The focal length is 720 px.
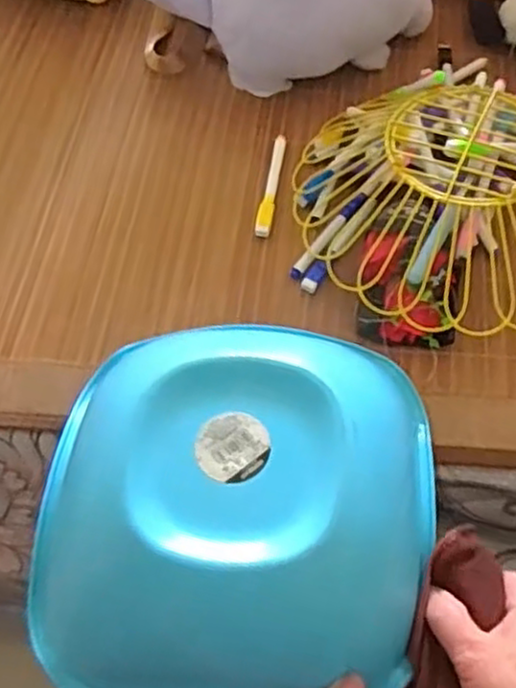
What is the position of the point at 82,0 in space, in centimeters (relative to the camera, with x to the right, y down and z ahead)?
(-19.1, -37.7, 78.6)

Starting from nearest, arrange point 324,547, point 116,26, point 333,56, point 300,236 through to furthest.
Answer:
point 324,547 → point 300,236 → point 333,56 → point 116,26

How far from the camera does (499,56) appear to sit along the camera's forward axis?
69.5cm

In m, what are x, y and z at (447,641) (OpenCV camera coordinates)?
(0.113, 0.176, 0.428)

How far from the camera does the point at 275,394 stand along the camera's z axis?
0.452m

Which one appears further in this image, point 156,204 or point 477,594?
point 156,204

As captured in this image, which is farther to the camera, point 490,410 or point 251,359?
point 490,410

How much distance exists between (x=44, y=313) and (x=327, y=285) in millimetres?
233

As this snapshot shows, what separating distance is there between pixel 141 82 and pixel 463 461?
485 millimetres

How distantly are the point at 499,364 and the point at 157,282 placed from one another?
28.5 cm

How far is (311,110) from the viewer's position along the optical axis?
2.256ft

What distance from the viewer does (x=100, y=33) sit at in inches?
30.44

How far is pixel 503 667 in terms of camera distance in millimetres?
403

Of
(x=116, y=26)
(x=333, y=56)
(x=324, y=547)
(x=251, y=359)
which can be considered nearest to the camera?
(x=324, y=547)

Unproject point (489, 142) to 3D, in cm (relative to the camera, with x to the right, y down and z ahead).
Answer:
(19.9, -17.3, 59.3)

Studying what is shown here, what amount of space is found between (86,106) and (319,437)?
45.8 cm

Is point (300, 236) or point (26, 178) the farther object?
point (26, 178)

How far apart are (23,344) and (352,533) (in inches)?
12.46

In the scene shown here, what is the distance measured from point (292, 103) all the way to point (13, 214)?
0.920 feet

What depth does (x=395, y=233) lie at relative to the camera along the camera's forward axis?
0.550m

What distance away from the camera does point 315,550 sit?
16.05 inches

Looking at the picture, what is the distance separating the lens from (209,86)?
71.2 cm

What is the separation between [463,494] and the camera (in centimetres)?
55.5
